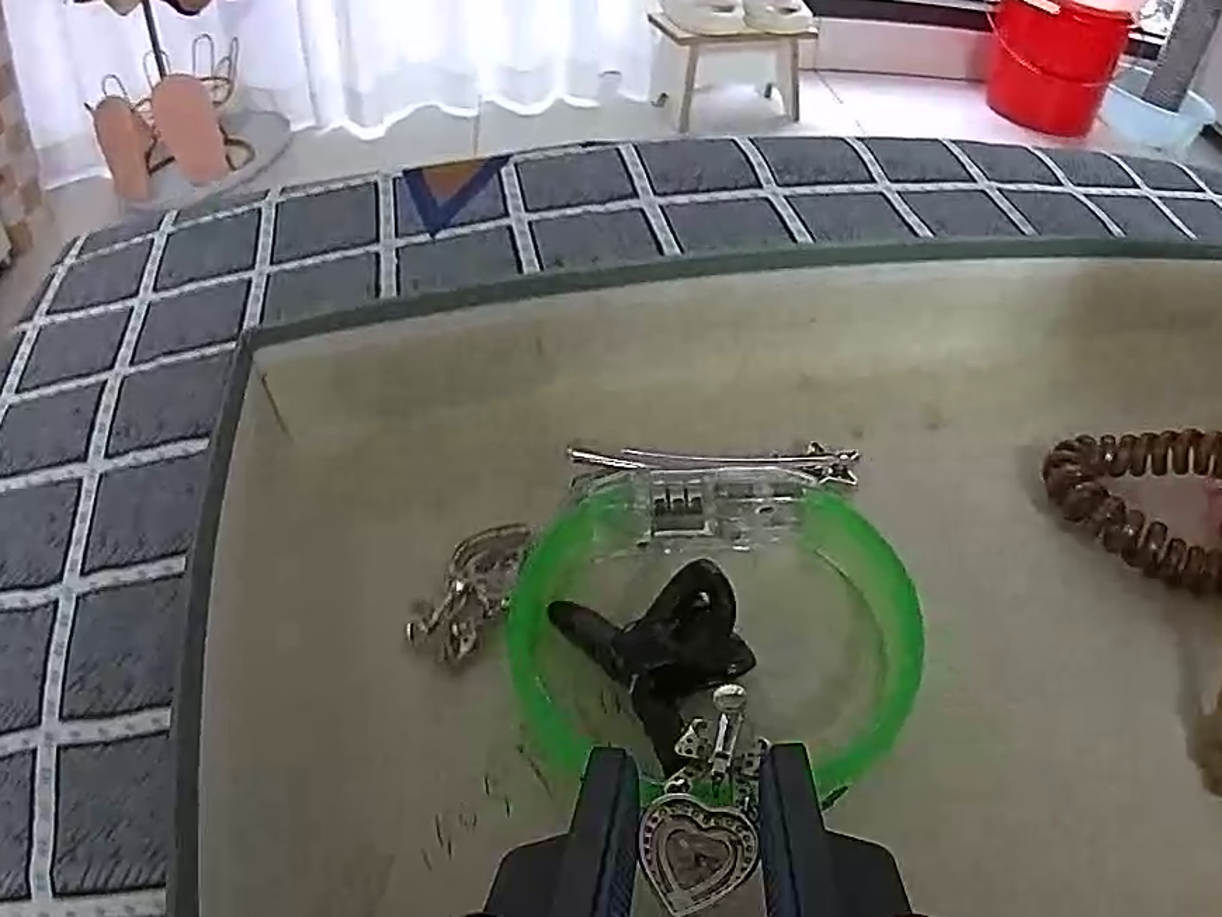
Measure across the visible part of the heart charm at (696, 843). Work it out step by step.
Actual size ≈ 1.9 cm
Endpoints: (667, 792), (725, 895)
Size in the image = √((725 - 667)² + (895 - 792)²) = 118 px
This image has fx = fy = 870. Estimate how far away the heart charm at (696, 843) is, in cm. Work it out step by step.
Depth = focal length × actual size / size in the image = 870 × 1.9 / 118 = 14.0 cm
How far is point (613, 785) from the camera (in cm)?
10.6
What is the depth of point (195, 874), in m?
0.10
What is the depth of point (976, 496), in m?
0.19
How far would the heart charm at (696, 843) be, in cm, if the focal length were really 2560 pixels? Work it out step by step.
Depth = focal length × actual size / size in the image = 2560 × 1.9 / 118 = 41.2 cm
